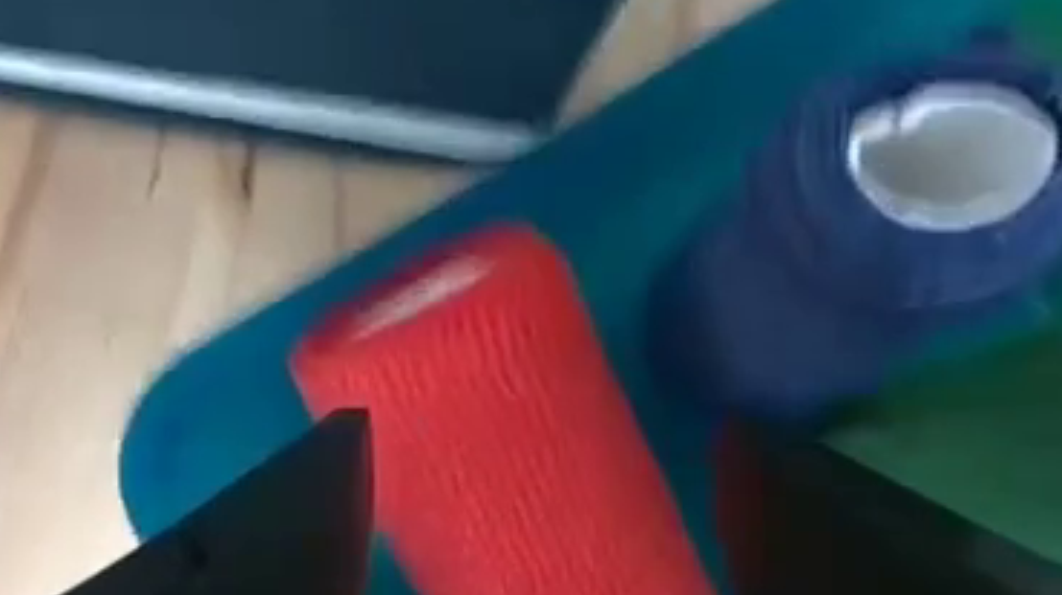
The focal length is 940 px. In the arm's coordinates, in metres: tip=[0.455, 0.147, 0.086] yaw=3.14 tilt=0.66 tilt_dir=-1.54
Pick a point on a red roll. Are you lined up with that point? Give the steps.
Red roll: pixel (533, 501)
Going straight down, the gripper lands at: (546, 464)
Gap right in the picture ~ -0.002 m
Gap up in the picture ~ -0.004 m
Picture right, in the arm's axes = (cos(yaw), sin(yaw)) = (cos(3.14), sin(3.14)) = (-1.000, 0.002)
Picture up, in the arm's axes = (-sin(yaw), cos(yaw)) = (-0.002, -1.000)
Move = gap right * picture right + gap up * picture up = -0.002 * (-1.000, 0.002) + (-0.004) * (-0.002, -1.000) = (0.002, 0.004) m
New position = tip + move = (0.455, 0.147) + (0.002, 0.004) = (0.457, 0.151) m
Length of the move = sqrt(0.002**2 + 0.004**2) = 0.004 m
Lined up (within 0.02 m)? 0.004 < 0.02, so yes
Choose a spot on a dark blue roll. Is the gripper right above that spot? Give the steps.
Dark blue roll: pixel (896, 222)
Going straight down, the gripper lands at: (546, 464)
Gap right in the picture ~ 0.038 m
Gap up in the picture ~ 0.022 m
Picture right, in the arm's axes = (cos(yaw), sin(yaw)) = (cos(3.14), sin(3.14)) = (-1.000, 0.002)
Picture up, in the arm's axes = (-sin(yaw), cos(yaw)) = (-0.002, -1.000)
Move = gap right * picture right + gap up * picture up = 0.038 * (-1.000, 0.002) + 0.022 * (-0.002, -1.000) = (-0.038, -0.022) m
New position = tip + move = (0.455, 0.147) + (-0.038, -0.022) = (0.417, 0.125) m
Length of the move = sqrt((-0.038)**2 + (-0.022)**2) = 0.044 m
Lined up (within 0.02 m)? 0.044 >= 0.02, so no
